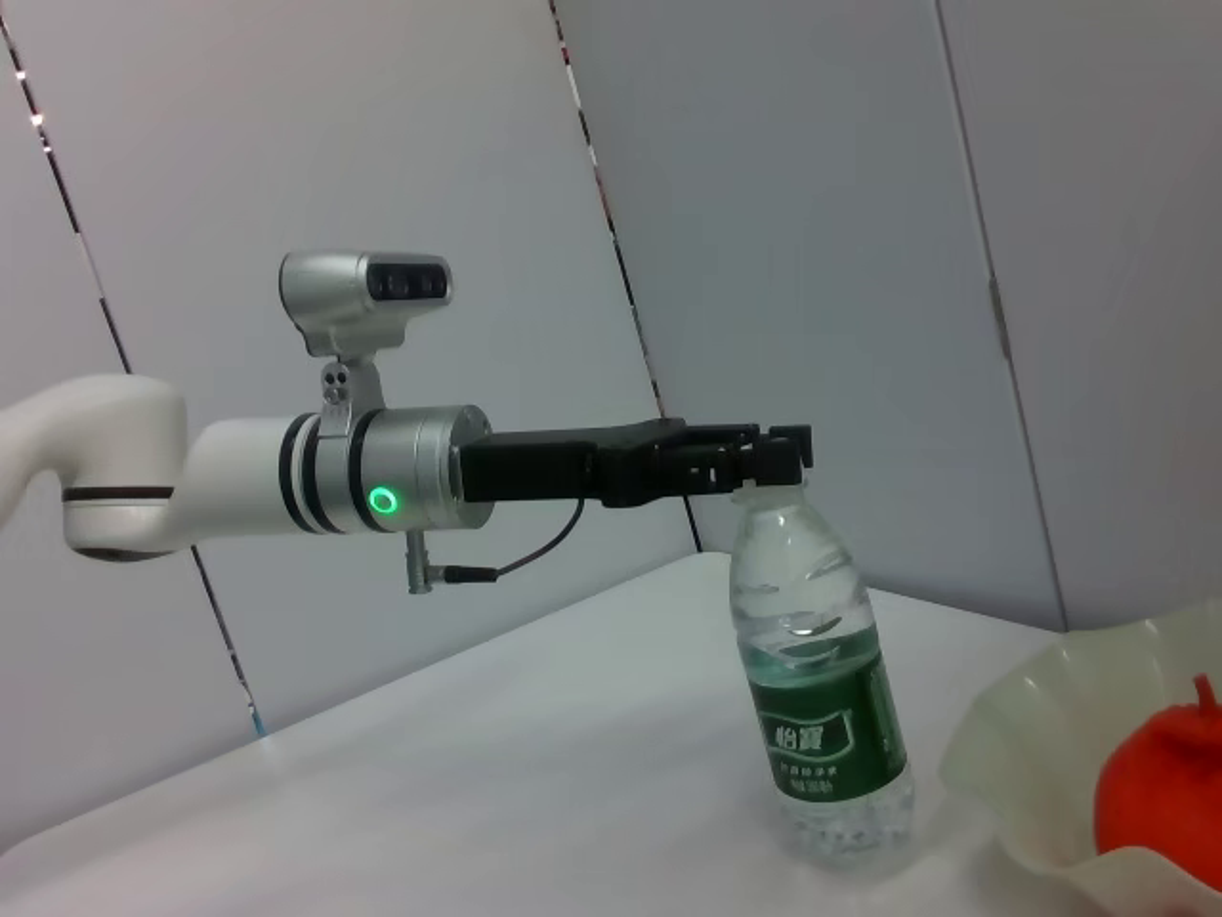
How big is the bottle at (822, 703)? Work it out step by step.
Actual span ≈ 17.1 cm
Endpoints: (772, 487), (861, 865)
Span in pixels = √((861 − 772)² + (865 − 487)²) = 388 px
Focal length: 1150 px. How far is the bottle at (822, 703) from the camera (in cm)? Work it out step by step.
Distance = focal length × actual span / span in pixels = 1150 × 17.1 / 388 = 50.7 cm
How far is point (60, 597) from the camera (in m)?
0.81
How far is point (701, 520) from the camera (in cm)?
102.9
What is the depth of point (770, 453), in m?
0.47
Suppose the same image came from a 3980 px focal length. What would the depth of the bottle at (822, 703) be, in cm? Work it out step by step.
Distance = focal length × actual span / span in pixels = 3980 × 17.1 / 388 = 175.4 cm
